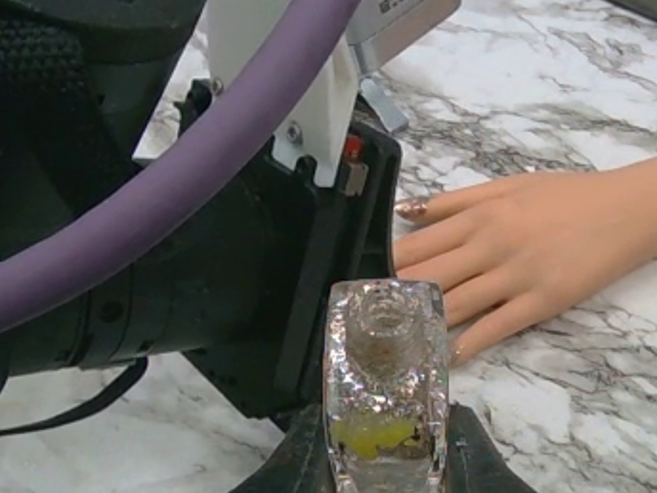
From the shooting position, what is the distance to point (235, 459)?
32.3 centimetres

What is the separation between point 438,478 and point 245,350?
0.126 meters

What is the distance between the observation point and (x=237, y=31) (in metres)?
0.218

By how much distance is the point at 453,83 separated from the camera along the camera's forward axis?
0.495 metres

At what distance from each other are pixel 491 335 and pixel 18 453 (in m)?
0.215

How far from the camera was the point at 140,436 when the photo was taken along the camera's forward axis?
33.5 cm

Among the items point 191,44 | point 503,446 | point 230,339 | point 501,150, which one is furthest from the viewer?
point 191,44

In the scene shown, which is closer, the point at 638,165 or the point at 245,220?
the point at 245,220

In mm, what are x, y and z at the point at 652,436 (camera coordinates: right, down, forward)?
(143, 84, 311)

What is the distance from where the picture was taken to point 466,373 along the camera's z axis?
343 mm

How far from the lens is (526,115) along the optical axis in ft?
1.539

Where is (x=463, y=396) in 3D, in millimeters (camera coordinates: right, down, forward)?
(61, 68, 334)

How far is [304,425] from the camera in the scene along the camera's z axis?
0.445ft

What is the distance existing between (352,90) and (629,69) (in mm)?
361

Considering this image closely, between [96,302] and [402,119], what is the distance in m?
0.305

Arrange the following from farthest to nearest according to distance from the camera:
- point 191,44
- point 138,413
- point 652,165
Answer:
1. point 191,44
2. point 652,165
3. point 138,413

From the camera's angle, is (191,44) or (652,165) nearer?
(652,165)

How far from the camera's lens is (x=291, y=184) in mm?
216

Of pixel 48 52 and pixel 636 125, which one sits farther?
pixel 636 125

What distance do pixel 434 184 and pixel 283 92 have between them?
350 mm

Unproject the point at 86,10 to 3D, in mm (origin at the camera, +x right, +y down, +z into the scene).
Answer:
(-36, -35, 123)

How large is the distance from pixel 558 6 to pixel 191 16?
47.6 cm

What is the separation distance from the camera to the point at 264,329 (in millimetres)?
232
